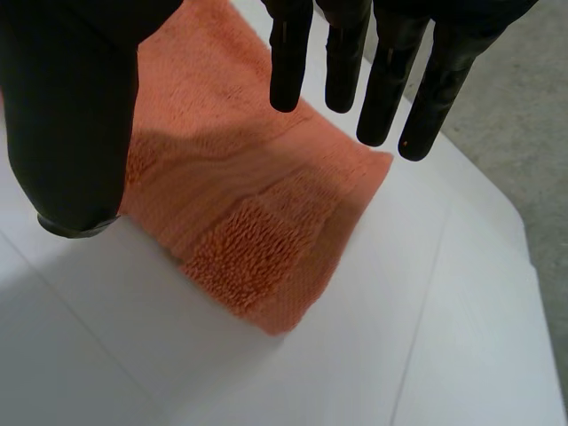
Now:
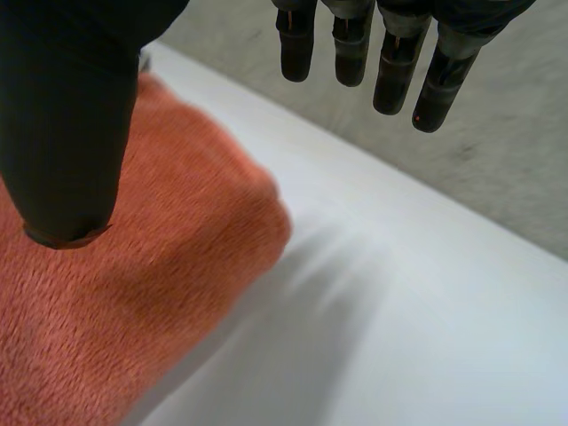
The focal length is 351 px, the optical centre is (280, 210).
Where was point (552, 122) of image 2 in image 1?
out of view
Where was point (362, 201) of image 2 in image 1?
out of view
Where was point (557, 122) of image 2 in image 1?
out of view
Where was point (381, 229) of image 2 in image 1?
out of view
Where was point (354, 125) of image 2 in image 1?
out of view
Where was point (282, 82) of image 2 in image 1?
out of view
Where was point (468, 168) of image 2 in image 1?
out of view
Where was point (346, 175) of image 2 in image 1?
out of view
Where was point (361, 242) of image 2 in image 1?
out of view
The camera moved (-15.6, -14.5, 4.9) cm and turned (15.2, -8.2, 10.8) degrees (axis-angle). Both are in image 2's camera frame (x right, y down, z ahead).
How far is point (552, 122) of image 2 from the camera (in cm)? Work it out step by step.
Match in image 1: out of view, so can't triangulate
Depth ≈ 45.8 cm
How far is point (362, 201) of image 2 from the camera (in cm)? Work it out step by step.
Match in image 1: out of view, so can't triangulate
Depth ≈ 41.4 cm
